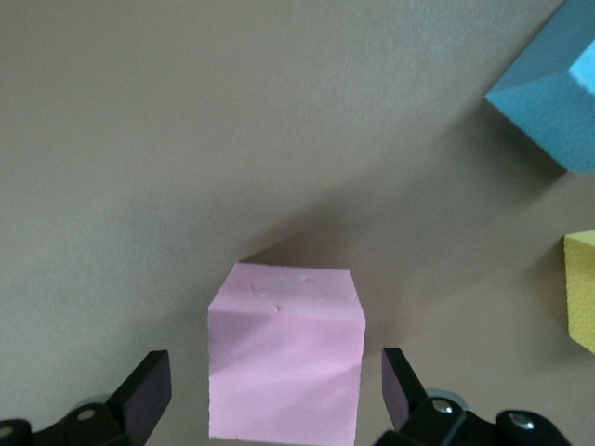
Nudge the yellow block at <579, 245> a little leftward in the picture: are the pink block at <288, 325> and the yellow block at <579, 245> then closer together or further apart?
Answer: Closer together.
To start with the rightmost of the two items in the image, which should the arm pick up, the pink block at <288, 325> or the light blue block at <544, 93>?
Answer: The light blue block.
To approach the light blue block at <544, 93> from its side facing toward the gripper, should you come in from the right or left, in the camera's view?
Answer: Left.
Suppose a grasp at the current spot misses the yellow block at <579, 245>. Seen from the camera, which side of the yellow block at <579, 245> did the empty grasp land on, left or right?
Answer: Left.
